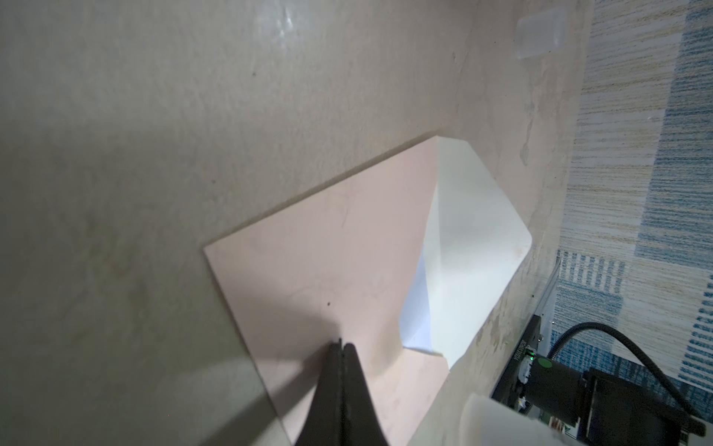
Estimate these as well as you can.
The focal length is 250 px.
Query: closer to camera: the surface at x=337, y=245 or the surface at x=246, y=27?
Result: surface at x=246, y=27
Query: Please compute the straight-line distance between the surface at x=246, y=27 and the surface at x=506, y=346. In millimetres, please. Just the number.
Result: 389
Query: Along the viewing direction, how far away is the surface at x=226, y=168 in millimetres? Just the number.
Result: 65
Query: Camera-wise, the surface at x=246, y=425 or the surface at x=506, y=346, which is closer?
Result: surface at x=246, y=425
